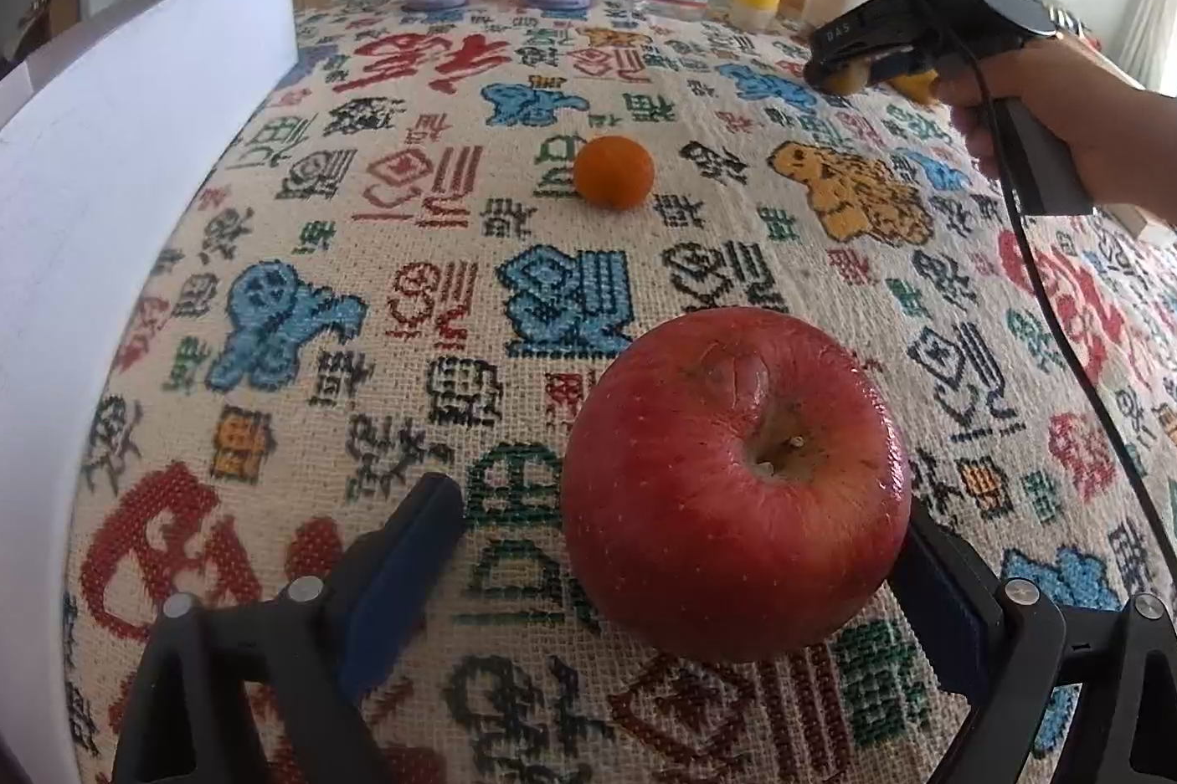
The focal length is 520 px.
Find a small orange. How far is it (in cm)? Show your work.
Position in the image: (614, 171)
Opposite edges: (573, 174), (655, 174)
Span in the image = 655 − 573 = 82 px
Actual span ≈ 3.1 cm
Depth = focal length × actual span / span in the image = 520 × 3.1 / 82 = 19.7 cm
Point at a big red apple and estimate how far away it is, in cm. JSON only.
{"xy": [737, 485], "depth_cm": 7.7}
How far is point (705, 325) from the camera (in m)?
0.096
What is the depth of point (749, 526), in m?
0.073
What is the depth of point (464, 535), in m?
0.108
